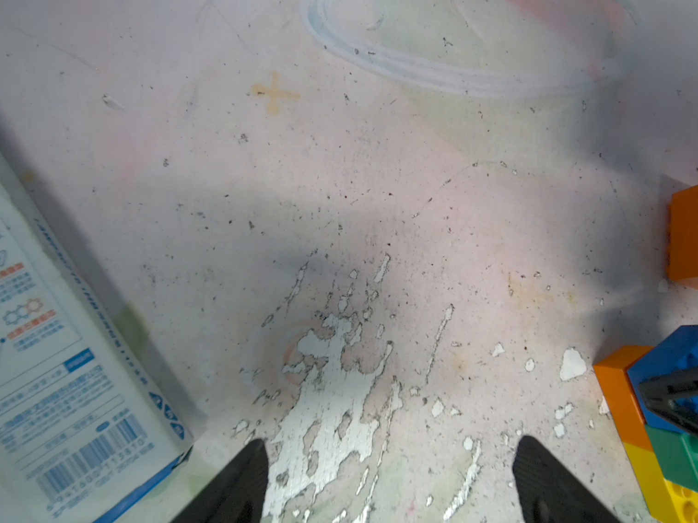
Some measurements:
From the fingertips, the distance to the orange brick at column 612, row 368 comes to sixteen centimetres.
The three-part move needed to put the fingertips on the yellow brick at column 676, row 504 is sixteen centimetres to the right, ten centimetres down and three centimetres forward.
